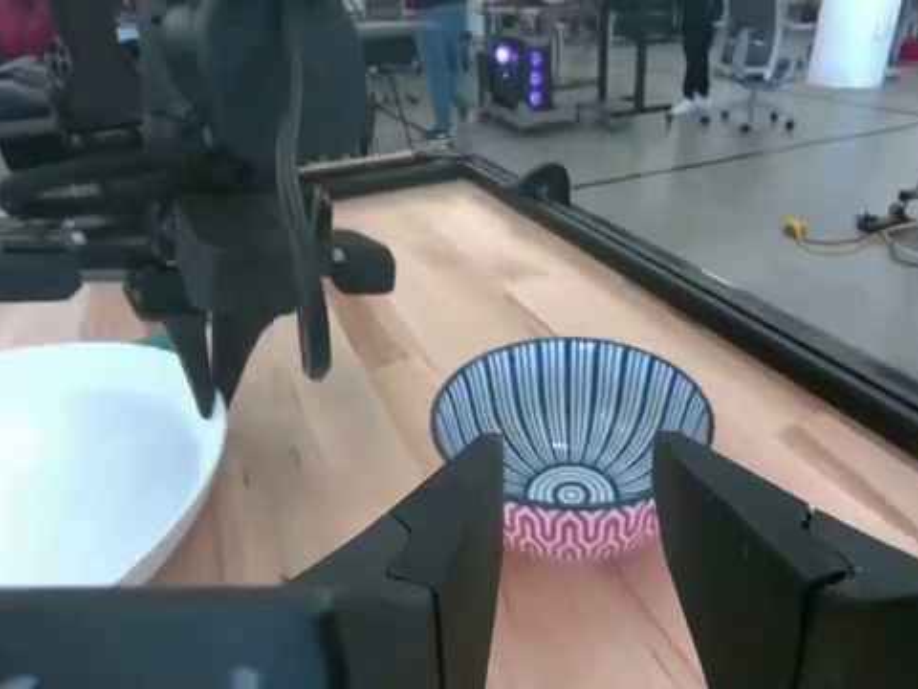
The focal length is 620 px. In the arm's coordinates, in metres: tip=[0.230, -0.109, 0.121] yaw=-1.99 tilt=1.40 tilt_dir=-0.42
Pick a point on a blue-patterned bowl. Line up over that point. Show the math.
Blue-patterned bowl: at (572, 431)
Where the gripper would land: below the picture
Offset right in the picture ≈ 0.017 m
Offset up in the picture ≈ 0.162 m
Picture right, in the arm's axes = (cos(yaw), sin(yaw)) = (cos(-1.99), sin(-1.99)) = (-0.407, -0.913)
Picture up, in the arm's axes = (-sin(yaw), cos(yaw)) = (0.913, -0.407)
Move = offset right × picture right + offset up × picture up = 0.017 × (-0.407, -0.913) + 0.162 × (0.913, -0.407) = (0.141, -0.081) m
New position = tip + move = (0.230, -0.109) + (0.141, -0.081) = (0.371, -0.190) m
Length of the move = √(0.141² + (-0.081)²) = 0.163 m
Lined up before the move (within 0.02 m)? 0.163 ≥ 0.02, so no
